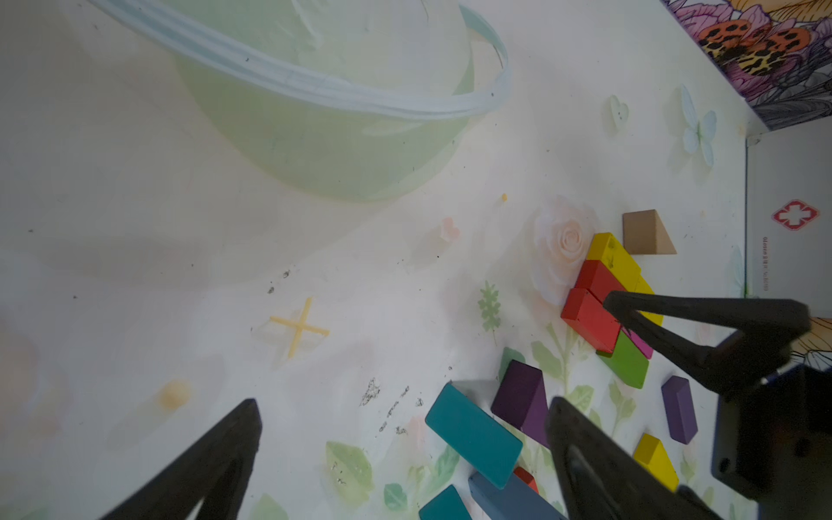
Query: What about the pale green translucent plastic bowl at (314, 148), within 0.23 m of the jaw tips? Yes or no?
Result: yes
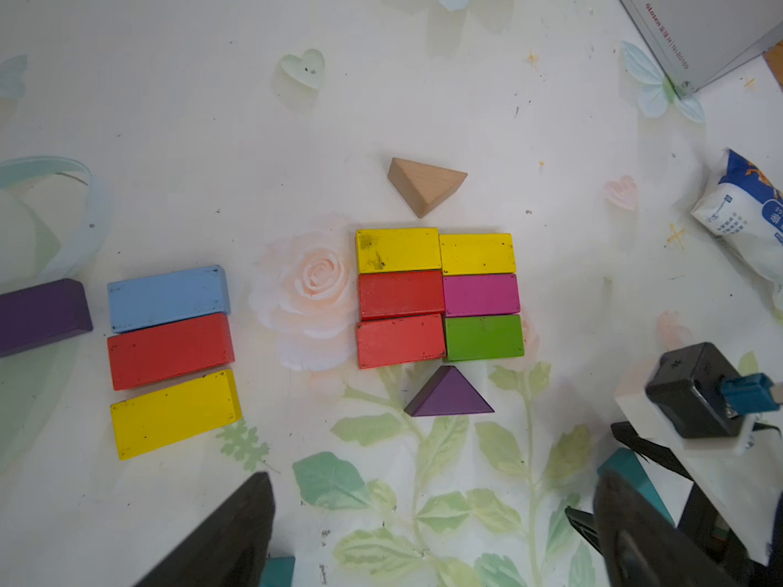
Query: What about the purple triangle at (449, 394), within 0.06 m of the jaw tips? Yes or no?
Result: no
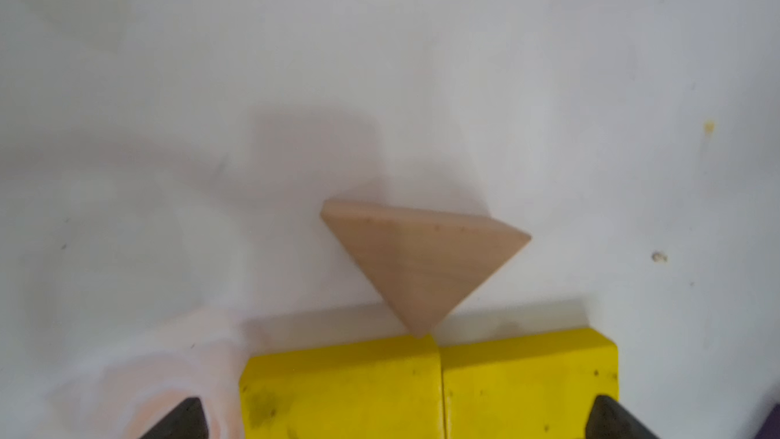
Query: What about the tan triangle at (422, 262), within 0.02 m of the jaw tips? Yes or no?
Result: no
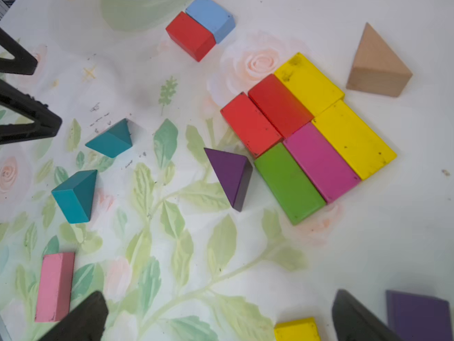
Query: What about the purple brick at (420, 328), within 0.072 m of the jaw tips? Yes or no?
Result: no
